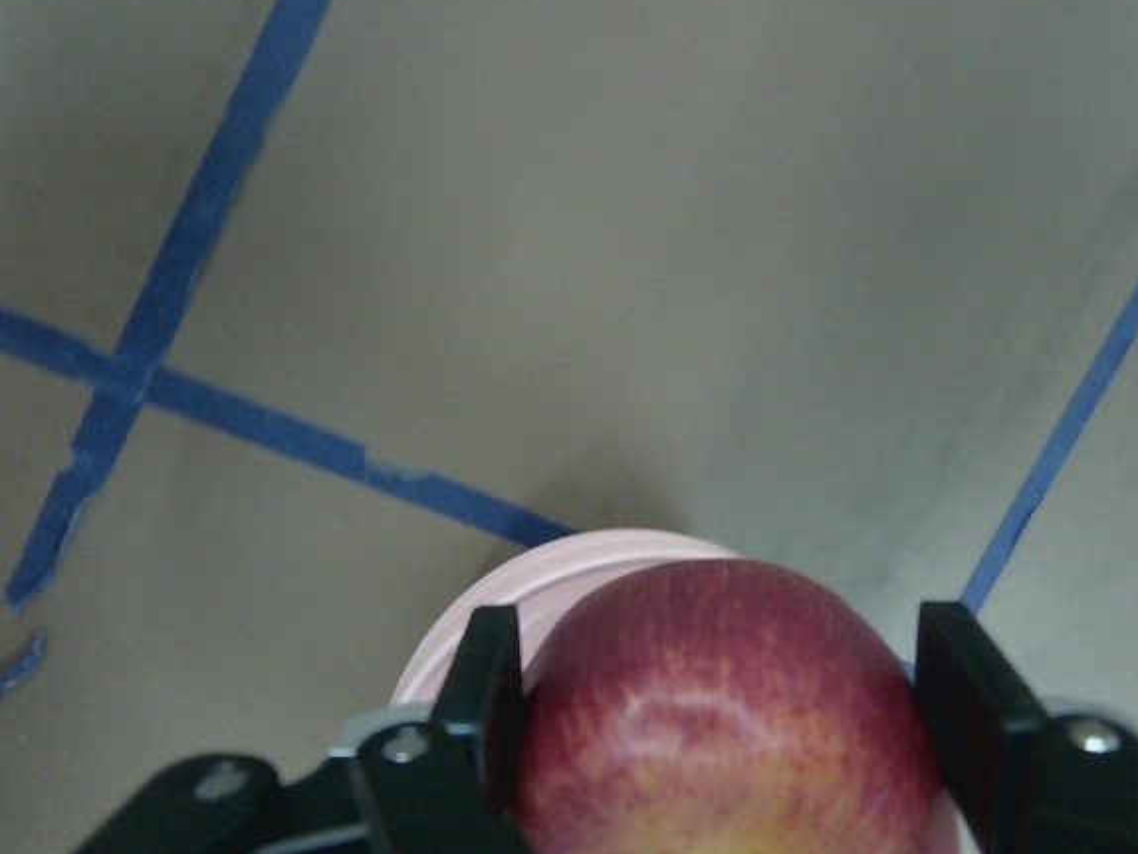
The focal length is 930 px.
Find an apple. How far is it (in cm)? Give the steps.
Location: (724, 755)
Opposite edges: (524, 734), (922, 734)
Span in the image = 922 - 524 = 398 px
Real span ~ 6.0 cm
Depth = focal length * real span / span in the image = 930 * 6.0 / 398 = 14.0 cm
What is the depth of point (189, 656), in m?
0.231
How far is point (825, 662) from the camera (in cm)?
13.8
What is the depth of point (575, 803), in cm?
12.9
